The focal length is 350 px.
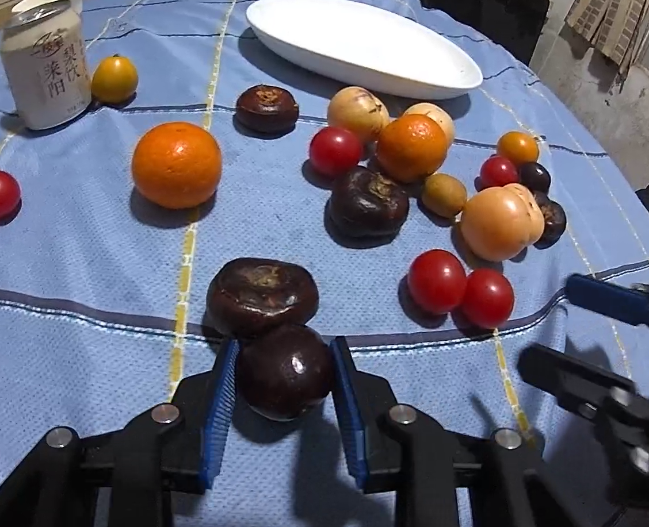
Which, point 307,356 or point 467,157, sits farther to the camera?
point 467,157

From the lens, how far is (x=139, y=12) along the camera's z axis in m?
0.346

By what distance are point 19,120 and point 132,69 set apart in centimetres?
10.3

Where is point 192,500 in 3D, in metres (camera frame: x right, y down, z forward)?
(-0.045, 0.087, 0.101)

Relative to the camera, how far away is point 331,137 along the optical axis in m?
0.191

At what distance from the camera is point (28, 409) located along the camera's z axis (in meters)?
0.099

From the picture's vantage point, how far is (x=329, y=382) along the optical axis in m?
0.112

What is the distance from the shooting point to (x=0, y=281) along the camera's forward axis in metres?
0.123

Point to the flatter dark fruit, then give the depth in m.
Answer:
[263,295], 0.126 m

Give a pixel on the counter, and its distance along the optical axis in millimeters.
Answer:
[58, 342], 119 millimeters

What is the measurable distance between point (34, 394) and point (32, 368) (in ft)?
0.041

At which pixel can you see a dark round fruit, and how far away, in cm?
(285, 371), 10.3 cm

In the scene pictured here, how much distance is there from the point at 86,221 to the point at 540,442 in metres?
0.265

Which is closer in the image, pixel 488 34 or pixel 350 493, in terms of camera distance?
pixel 350 493

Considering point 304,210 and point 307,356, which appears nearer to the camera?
point 307,356

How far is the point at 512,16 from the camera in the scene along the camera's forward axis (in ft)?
3.687

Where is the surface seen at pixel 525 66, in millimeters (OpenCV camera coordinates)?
(359, -334, 472)

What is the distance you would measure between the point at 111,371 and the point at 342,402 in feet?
0.309

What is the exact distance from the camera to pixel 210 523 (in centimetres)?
9.8

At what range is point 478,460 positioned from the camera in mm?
69
